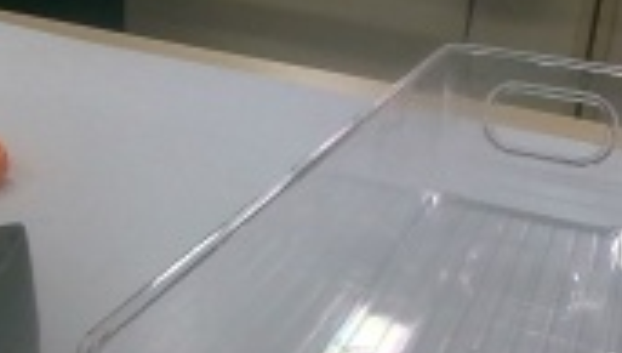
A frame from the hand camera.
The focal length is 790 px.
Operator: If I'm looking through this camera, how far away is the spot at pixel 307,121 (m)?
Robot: 0.458 m.
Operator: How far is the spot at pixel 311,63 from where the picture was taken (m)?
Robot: 1.723 m.
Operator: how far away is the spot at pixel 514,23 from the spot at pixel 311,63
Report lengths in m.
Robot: 0.446 m.
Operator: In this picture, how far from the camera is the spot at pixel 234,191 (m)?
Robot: 0.373 m.
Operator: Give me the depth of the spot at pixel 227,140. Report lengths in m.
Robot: 0.429 m.
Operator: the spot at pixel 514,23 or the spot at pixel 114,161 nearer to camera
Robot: The spot at pixel 114,161.
